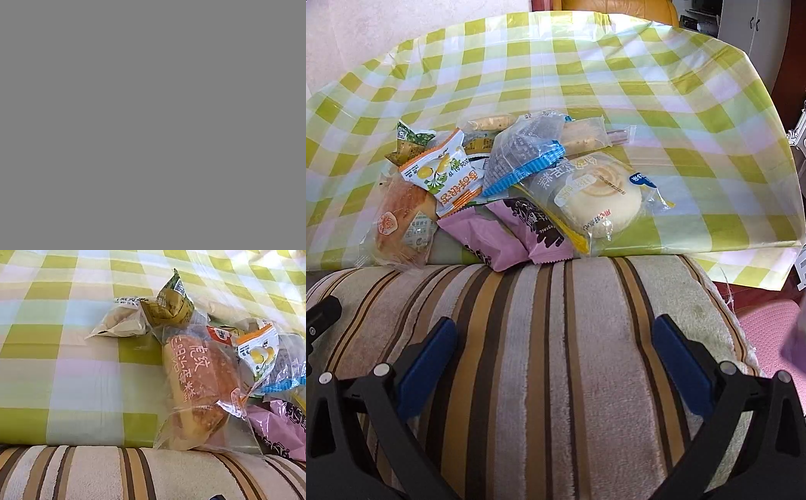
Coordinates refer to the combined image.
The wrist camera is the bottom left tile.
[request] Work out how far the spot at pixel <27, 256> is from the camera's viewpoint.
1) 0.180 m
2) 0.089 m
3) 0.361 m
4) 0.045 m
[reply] 3)
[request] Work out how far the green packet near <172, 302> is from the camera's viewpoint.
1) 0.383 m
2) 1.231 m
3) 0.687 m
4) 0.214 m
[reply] 4)
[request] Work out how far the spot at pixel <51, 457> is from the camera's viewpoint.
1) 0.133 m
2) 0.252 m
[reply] 1)
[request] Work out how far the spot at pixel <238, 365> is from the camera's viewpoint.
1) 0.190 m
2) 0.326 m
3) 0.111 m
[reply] 1)
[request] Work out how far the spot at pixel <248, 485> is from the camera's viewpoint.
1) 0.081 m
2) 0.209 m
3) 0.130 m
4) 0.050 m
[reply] 3)
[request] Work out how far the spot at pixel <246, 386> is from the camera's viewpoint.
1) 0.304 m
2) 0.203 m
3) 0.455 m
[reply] 2)
